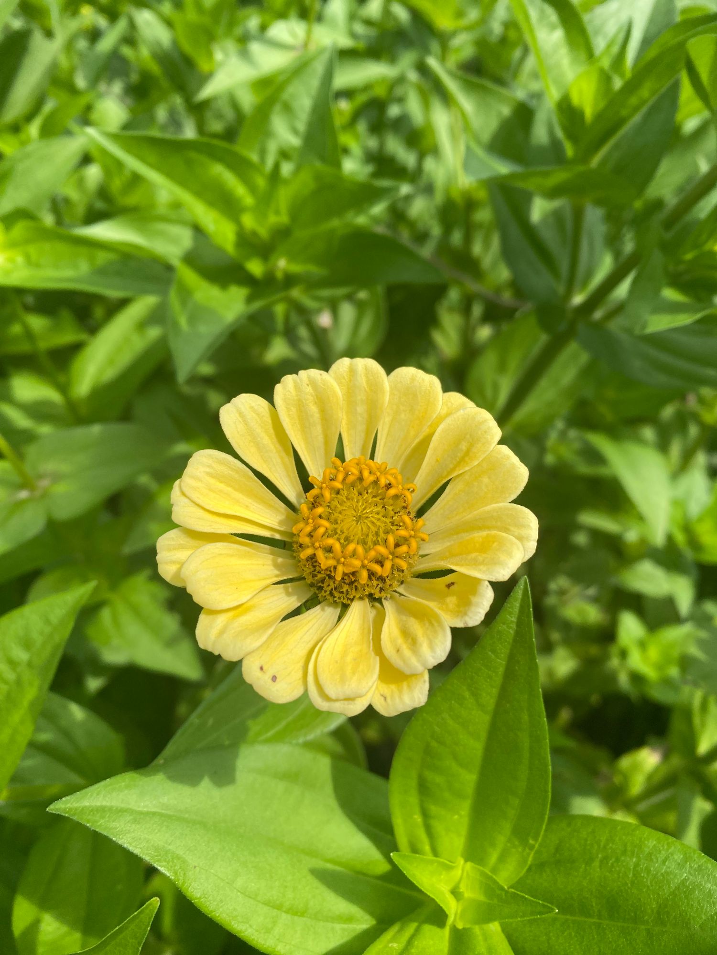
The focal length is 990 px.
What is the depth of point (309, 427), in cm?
16.8
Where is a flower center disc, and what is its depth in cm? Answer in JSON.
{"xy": [357, 530], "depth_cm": 16.9}
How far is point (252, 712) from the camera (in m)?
0.16
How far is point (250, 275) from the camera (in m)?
0.22
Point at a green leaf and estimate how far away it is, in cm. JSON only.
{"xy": [479, 757], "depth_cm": 15.0}
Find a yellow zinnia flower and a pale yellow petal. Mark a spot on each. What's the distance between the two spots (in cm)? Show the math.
Yellow zinnia flower: pixel (346, 533), depth ≈ 17.0 cm
Pale yellow petal: pixel (217, 519), depth ≈ 15.5 cm
Offset across the image ≈ 2.0 cm
Depth offset = 17.0 - 15.5 = 1.5 cm
Total distance = √(offset across the image² + depth offset²) = √(2.0² + 1.5²) = 2.5 cm
